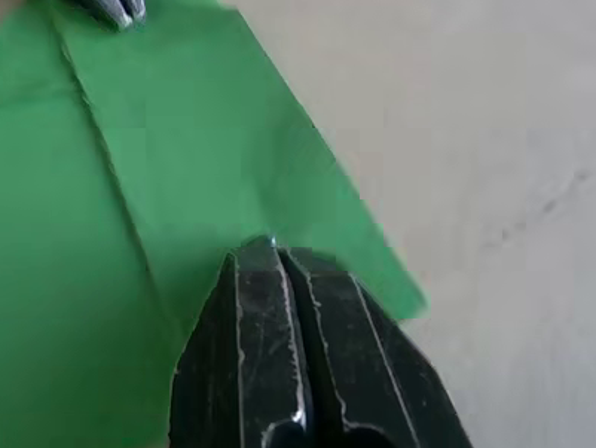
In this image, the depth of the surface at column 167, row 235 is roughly 11 cm.
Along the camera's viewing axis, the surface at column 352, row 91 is 13 cm out.
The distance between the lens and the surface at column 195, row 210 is 11 cm.
